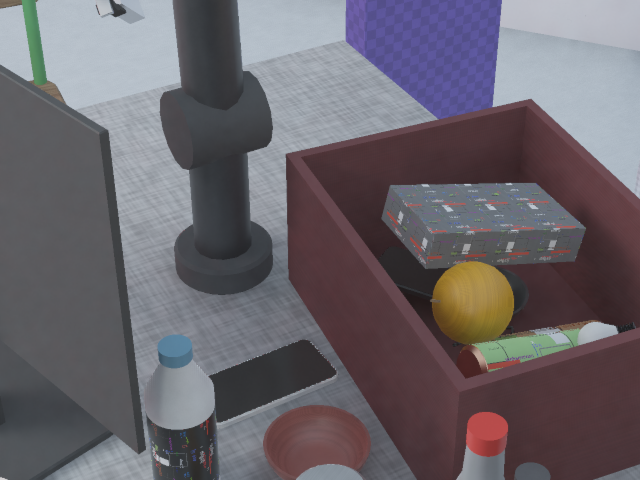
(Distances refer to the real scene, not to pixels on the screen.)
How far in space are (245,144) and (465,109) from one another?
187.4cm

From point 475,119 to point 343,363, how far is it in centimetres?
31.3

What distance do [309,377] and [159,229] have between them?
0.328 meters

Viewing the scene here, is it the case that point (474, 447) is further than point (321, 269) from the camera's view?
No

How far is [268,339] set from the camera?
1.386m

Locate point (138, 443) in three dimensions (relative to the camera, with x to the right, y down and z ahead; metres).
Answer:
(-0.151, 0.169, 1.065)

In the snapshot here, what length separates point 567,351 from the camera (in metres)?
1.113

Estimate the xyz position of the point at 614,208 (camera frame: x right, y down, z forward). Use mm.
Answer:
(304, -33, 1326)

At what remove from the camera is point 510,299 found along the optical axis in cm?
121.9

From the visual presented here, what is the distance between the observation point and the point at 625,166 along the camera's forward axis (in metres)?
3.343

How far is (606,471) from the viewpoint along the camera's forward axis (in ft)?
4.010

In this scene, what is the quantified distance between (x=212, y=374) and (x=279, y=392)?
0.075 m

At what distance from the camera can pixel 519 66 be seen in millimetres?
3775

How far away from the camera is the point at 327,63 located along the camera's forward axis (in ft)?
6.174

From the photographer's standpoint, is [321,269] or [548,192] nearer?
[321,269]

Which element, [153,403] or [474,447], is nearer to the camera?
[474,447]

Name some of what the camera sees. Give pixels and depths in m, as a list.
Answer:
- box (481,224): 1.256 m
- bottle (181,415): 1.121 m

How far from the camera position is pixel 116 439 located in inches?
49.85
